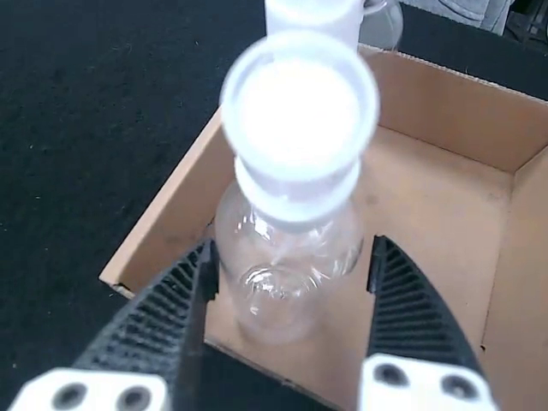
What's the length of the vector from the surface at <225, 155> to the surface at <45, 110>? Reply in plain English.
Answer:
About 129 millimetres, straight-line.
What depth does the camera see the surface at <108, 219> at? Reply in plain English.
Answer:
Close to 199 millimetres.
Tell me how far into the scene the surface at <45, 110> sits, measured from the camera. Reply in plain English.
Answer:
The surface at <45, 110> sits about 233 millimetres away.
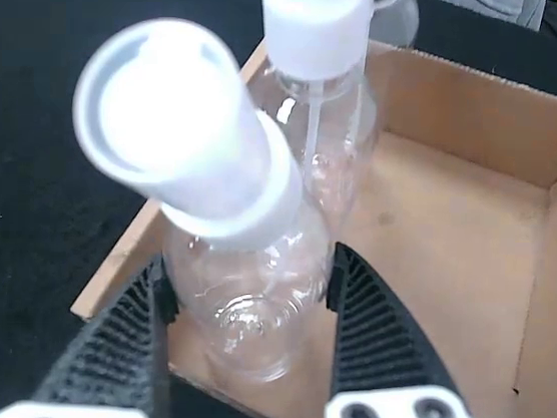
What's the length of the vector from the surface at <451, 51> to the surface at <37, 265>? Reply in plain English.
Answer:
About 239 millimetres, straight-line.
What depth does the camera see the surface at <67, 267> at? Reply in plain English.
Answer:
Close to 193 millimetres.
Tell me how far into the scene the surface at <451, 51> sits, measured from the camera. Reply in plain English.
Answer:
The surface at <451, 51> sits about 260 millimetres away.
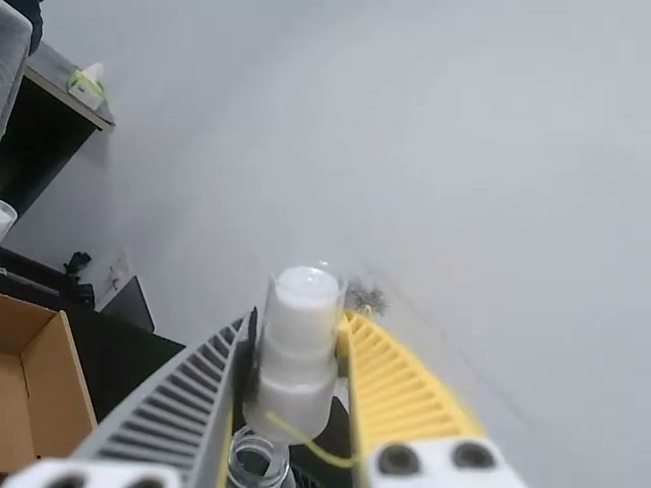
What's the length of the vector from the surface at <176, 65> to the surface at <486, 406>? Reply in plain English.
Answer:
About 1364 millimetres, straight-line.
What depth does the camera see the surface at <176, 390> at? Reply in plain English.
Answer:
Close to 93 millimetres.
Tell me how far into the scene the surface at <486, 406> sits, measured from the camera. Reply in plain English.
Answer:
The surface at <486, 406> sits about 816 millimetres away.
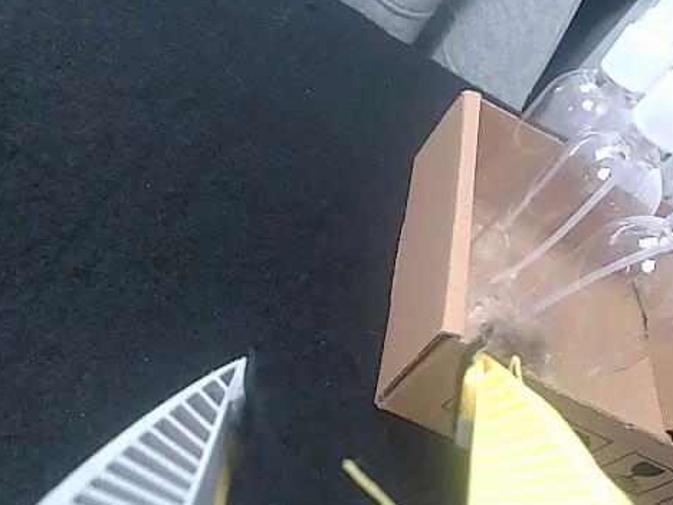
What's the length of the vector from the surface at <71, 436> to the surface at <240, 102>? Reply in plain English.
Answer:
About 168 millimetres, straight-line.
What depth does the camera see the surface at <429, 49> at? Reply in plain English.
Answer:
Close to 601 millimetres.
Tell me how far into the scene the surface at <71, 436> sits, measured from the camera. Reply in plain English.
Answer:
The surface at <71, 436> sits about 181 millimetres away.
